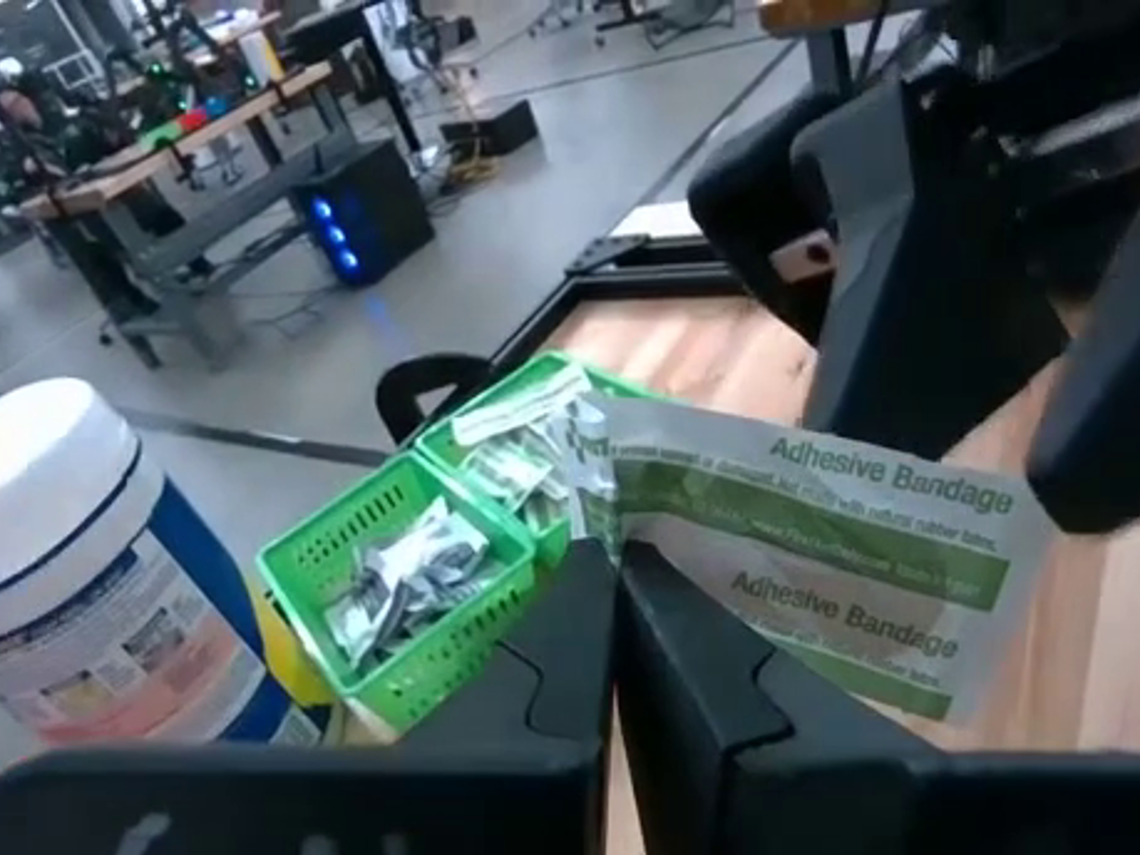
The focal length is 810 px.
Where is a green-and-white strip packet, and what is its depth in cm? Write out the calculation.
Pixel: (868, 548)
Edges: (618, 516), (1025, 610)
Apparent span = sqrt((1025 - 618)**2 + (610 - 516)**2) = 418 px
True span ~ 4.9 cm
Distance from the camera = focal length * true span / apparent span = 810 * 4.9 / 418 = 9.5 cm
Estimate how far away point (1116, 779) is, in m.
0.04
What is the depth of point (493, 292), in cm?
310.6
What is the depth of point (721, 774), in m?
0.06
